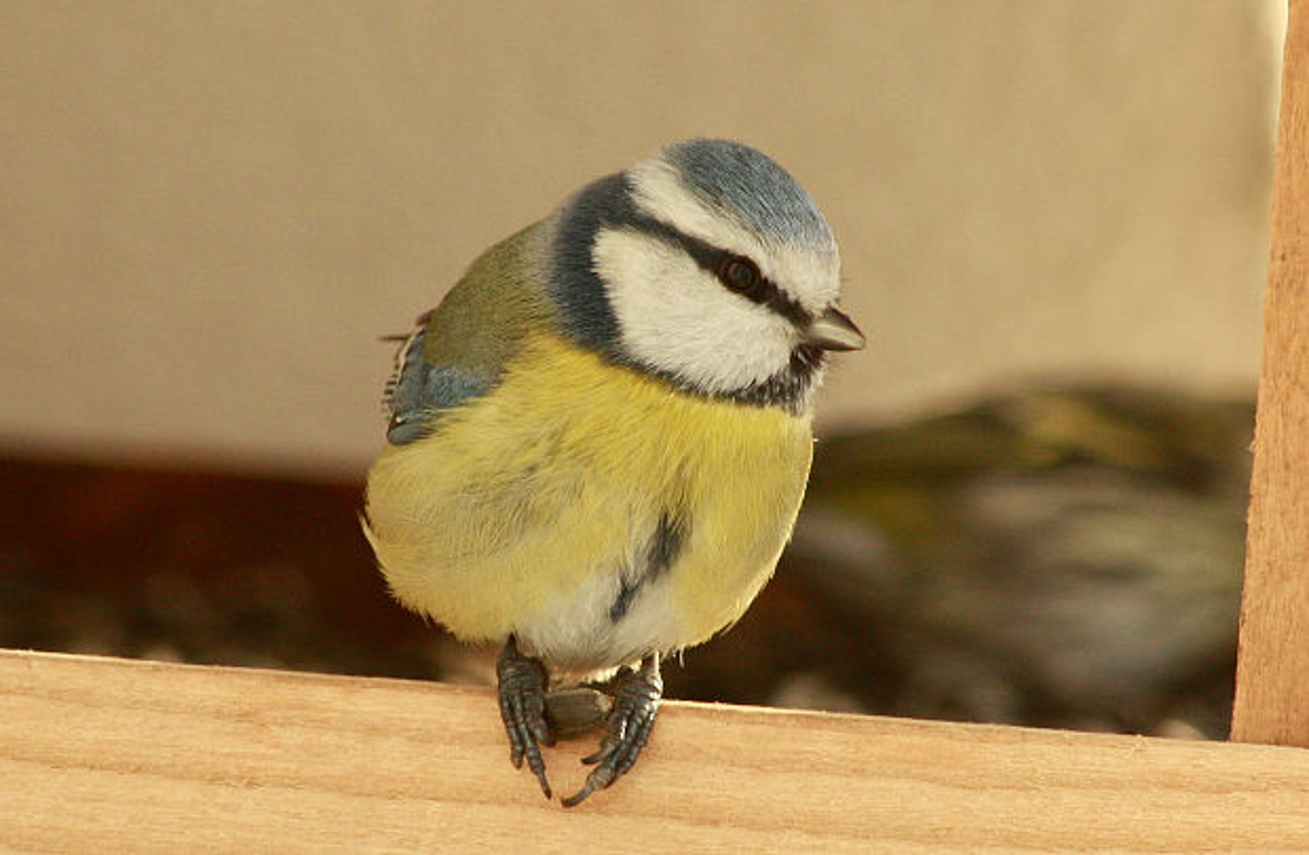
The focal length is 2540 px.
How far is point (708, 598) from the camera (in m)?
0.306
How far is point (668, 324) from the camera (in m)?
0.299
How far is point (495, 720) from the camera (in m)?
0.279
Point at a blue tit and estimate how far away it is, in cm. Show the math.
Location: (613, 431)
Opposite edges: (511, 754), (746, 146)
Span in the image = sqrt((746 - 511)^2 + (754 - 146)^2) = 652 px
Real span ≈ 7.7 cm
Distance = focal length * real span / span in the image = 2540 * 7.7 / 652 = 30.0 cm
